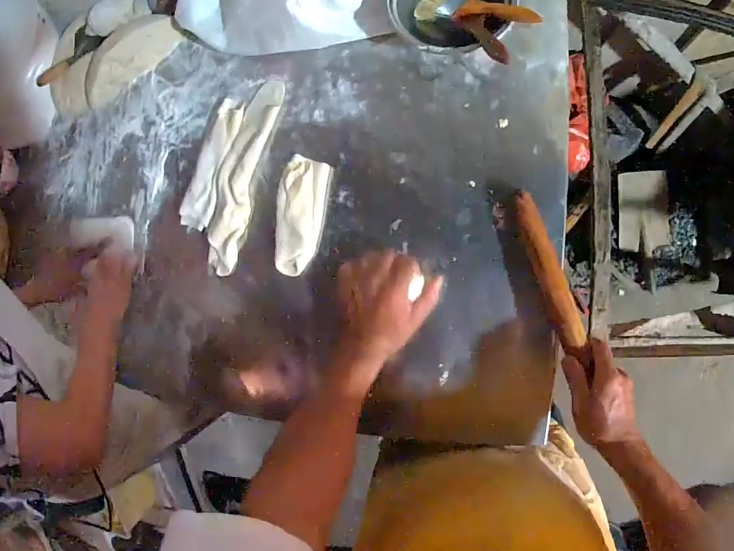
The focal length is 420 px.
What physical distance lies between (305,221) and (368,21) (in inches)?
12.09

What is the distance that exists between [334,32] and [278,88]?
4.49 inches

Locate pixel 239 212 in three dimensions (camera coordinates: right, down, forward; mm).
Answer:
(-183, -88, 573)

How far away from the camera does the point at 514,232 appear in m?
0.492

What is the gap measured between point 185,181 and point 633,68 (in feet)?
3.606

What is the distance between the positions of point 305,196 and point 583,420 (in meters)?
0.437

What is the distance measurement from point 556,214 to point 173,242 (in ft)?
1.871

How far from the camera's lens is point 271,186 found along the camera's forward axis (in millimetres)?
579

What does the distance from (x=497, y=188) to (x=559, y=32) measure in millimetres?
260

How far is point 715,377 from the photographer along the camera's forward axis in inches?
39.72

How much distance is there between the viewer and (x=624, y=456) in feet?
1.186

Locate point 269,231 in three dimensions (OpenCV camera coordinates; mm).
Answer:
(-139, -61, 577)

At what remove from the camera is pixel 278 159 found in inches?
22.56

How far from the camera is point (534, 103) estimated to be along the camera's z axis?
0.487 meters

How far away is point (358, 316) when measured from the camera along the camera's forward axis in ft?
1.578

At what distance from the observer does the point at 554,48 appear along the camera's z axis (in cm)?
48.2

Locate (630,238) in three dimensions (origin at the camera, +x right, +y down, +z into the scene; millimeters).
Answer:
(694, -108, 959)

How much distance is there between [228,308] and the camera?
59.5 centimetres
